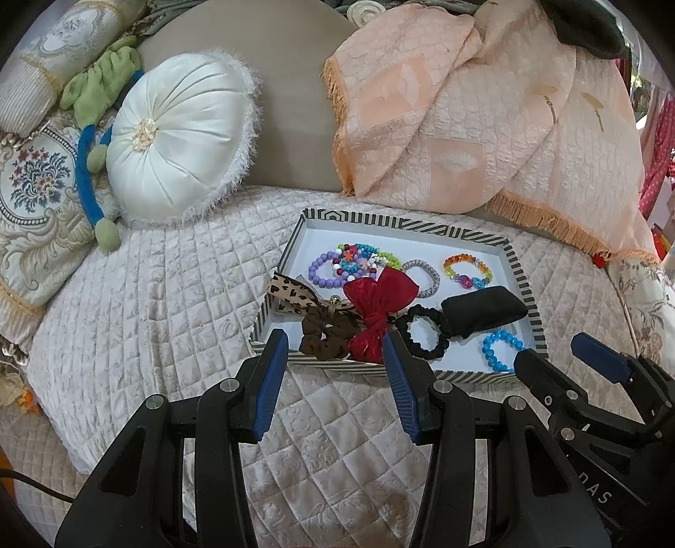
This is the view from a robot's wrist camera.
Compute the depth of the leopard bow in camera coordinates. Report lengths in mm. Just the number. If something is missing from the image, reply "N/A".
=> 274
At which pixel can you see a striped tray, and how far away, in mm? If something is missing from the image, reply "N/A".
=> (518, 272), 308 mm
Point to the red bow. If something is missing from the image, reply "N/A".
=> (380, 304)
Is the surface at (216, 353) more in the foreground than the surface at (135, 188)? Reply YES or NO.
=> YES
Does this frame include the round white cushion? Reply YES or NO.
=> YES
